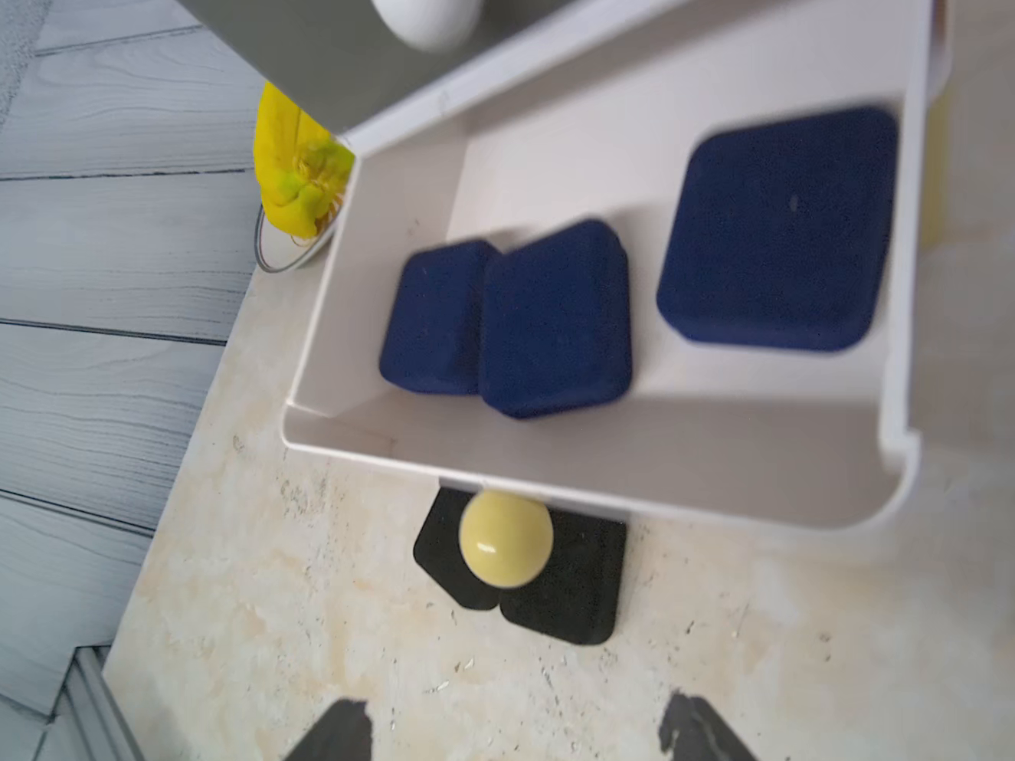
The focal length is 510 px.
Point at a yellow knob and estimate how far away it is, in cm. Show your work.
Pixel: (505, 538)
Edge pixels: (459, 529), (550, 552)
Apparent size = √((550 - 459)² + (552 - 529)²) = 94 px
True size ≈ 2.9 cm
Distance = focal length · true size / apparent size = 510 · 2.9 / 94 = 15.7 cm
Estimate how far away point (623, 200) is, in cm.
18.8
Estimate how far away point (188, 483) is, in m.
0.56
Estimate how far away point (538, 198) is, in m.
0.21
